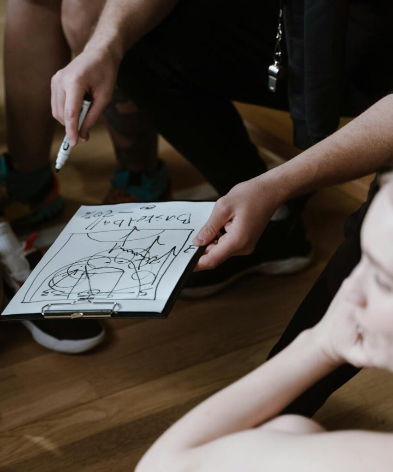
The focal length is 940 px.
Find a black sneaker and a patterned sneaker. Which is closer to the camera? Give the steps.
Black sneaker: pixel (263, 260), depth ≈ 187.2 cm
Patterned sneaker: pixel (139, 186), depth ≈ 214.0 cm
Comparison: 187.2 < 214.0
Closer: black sneaker
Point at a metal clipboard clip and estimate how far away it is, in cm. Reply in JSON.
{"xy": [80, 314], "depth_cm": 129.9}
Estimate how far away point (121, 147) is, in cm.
209.6
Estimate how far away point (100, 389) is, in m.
1.600
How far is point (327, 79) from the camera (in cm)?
154.6
